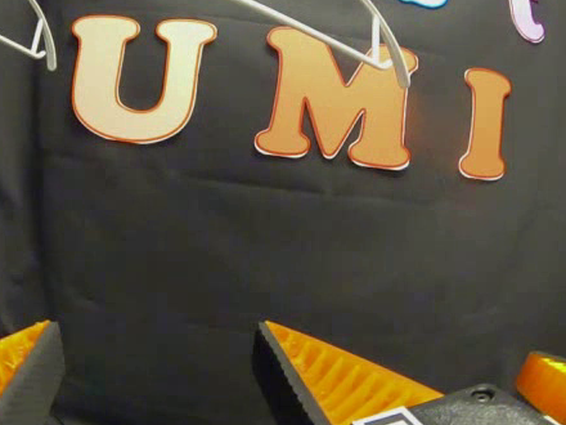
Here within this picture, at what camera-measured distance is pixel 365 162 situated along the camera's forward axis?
3.066 ft

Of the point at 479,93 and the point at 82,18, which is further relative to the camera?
the point at 479,93

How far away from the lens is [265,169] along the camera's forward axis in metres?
0.90

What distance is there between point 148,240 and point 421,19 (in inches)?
36.42

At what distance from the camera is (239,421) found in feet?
3.43

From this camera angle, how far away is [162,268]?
0.90m

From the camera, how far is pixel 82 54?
2.611 feet

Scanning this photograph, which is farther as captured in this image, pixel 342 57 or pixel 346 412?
pixel 342 57

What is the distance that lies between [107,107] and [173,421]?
98.7cm

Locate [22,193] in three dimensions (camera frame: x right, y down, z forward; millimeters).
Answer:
(-628, -33, 861)

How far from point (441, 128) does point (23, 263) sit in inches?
44.31

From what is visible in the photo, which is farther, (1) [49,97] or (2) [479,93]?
(2) [479,93]

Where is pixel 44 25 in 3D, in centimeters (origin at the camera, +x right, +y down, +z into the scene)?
(-33.8, -30.8, 46.7)

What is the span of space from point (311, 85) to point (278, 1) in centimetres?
25.0

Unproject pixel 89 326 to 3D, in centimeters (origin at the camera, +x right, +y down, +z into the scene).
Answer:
(-45.6, 34.3, 91.9)

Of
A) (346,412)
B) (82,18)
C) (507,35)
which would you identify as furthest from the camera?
(507,35)

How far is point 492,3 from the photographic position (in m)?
0.98

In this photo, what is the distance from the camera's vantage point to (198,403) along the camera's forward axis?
3.306 feet

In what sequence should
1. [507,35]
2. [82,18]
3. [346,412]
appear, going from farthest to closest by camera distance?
[507,35] > [82,18] > [346,412]

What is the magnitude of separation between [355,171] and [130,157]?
1.674 feet

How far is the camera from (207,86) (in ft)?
2.77

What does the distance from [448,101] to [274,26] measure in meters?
0.49

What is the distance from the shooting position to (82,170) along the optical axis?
846mm
